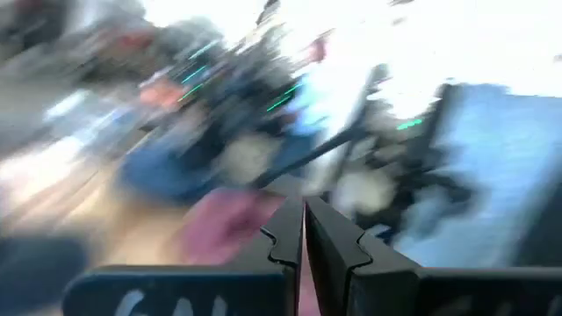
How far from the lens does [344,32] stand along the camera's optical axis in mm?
1453

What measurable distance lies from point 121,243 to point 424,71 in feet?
4.612

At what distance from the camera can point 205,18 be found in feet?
5.191

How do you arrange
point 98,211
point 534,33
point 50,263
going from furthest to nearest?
point 534,33 > point 98,211 > point 50,263

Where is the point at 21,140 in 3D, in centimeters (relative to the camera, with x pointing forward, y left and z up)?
(57.8, 53.8, 4.1)

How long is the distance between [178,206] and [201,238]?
137 mm

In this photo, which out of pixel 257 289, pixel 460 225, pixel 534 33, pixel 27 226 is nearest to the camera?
pixel 257 289

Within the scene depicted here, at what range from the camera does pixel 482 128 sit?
0.869 m

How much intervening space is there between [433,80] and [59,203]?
1441 mm

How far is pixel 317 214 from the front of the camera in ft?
0.288

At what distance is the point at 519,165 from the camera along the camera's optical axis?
829mm

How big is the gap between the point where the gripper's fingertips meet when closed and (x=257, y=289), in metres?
0.076

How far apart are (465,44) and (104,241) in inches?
62.89

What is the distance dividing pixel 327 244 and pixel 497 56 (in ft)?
5.343

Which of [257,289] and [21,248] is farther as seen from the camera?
[21,248]

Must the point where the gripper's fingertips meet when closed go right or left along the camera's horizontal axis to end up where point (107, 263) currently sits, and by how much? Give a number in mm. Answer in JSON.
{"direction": "left", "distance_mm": 233}

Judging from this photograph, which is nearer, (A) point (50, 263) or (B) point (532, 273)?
(B) point (532, 273)

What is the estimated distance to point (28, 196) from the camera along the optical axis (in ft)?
1.420

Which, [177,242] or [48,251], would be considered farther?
[177,242]

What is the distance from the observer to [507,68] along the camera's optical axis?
126.8 cm

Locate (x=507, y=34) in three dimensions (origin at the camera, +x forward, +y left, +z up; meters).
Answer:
(1.297, -1.033, 0.583)

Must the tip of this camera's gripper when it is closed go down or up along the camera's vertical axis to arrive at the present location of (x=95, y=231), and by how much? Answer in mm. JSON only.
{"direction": "down", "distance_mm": 83}

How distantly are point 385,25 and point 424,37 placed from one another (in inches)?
7.82

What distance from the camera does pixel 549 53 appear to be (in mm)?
1243

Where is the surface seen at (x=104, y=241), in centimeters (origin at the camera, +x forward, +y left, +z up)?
(39.4, 25.0, -11.3)

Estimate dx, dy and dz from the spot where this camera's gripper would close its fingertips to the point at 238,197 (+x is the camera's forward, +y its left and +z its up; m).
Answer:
(0.415, 0.093, -0.047)

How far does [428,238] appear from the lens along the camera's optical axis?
0.818 m
